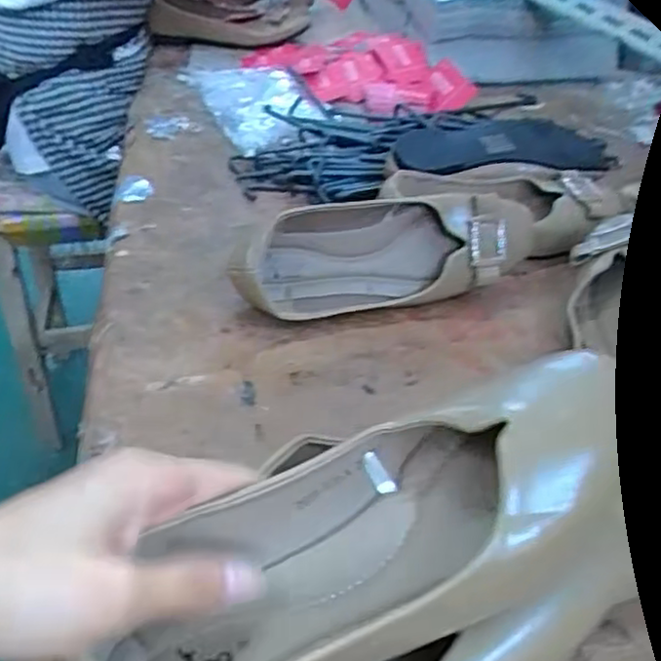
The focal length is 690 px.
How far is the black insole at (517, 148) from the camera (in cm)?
65.8
